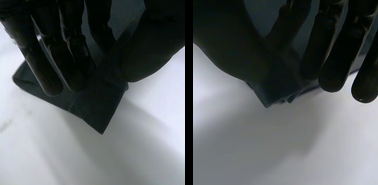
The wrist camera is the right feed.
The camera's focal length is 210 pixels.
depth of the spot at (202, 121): 177 mm
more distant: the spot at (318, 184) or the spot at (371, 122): The spot at (371, 122)
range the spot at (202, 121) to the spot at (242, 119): 33 mm
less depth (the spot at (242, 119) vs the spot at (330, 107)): The spot at (242, 119)
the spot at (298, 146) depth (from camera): 195 mm
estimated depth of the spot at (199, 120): 177 mm
